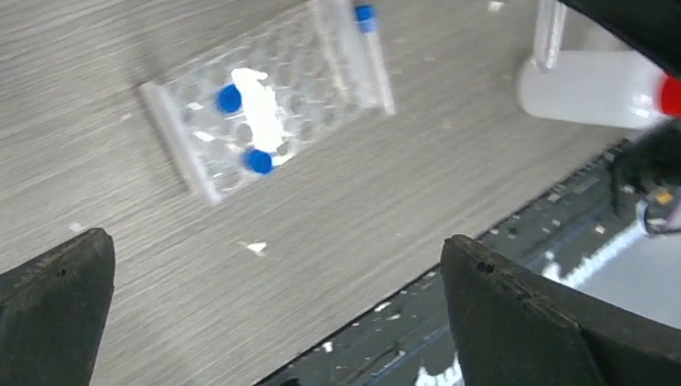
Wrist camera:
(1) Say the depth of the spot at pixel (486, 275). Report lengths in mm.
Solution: About 119 millimetres.
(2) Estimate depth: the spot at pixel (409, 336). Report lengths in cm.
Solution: About 49.0 centimetres.
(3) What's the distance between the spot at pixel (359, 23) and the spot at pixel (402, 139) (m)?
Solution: About 0.102 metres.
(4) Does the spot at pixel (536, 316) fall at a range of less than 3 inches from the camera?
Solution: No.
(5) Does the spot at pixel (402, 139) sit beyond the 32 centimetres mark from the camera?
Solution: Yes.
